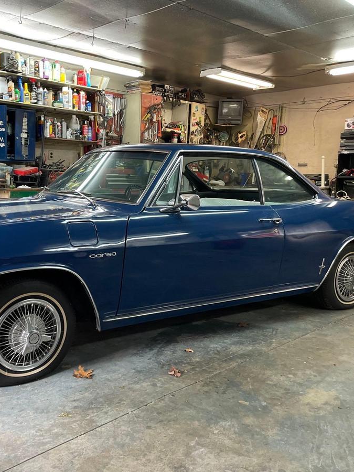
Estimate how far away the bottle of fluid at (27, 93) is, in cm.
726.2
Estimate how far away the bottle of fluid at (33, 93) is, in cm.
734.0
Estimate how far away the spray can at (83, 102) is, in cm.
799.2
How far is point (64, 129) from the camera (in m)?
7.98
